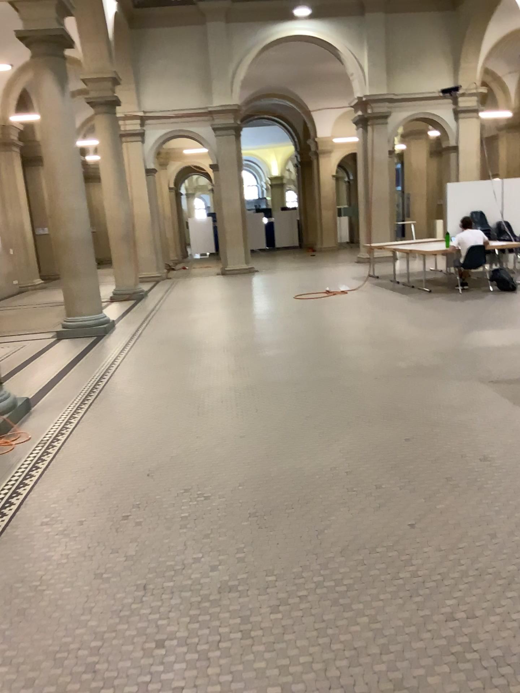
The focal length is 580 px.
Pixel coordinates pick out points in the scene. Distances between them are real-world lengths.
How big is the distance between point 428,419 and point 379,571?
1.83 metres

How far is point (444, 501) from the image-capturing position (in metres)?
2.91

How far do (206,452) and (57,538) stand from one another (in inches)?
45.5

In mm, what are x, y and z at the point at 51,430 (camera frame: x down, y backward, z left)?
(698, -4391, 1580)

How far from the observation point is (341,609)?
7.18ft

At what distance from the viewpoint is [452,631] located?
6.66ft

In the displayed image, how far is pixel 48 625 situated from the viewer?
2221 millimetres

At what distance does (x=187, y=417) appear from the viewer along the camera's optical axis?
4.47 metres

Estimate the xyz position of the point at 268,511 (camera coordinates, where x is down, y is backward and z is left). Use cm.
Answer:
(89, -295, -5)

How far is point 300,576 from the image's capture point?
7.88 feet

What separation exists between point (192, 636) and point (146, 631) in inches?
7.1

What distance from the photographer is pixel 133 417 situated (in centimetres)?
455

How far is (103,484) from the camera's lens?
134 inches

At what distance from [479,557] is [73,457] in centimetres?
260

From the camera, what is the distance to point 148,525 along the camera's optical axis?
290 cm

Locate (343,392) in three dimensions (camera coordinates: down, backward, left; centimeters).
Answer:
(44, -475, -70)

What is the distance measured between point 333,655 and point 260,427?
2.21 meters

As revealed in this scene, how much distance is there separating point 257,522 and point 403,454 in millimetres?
1121
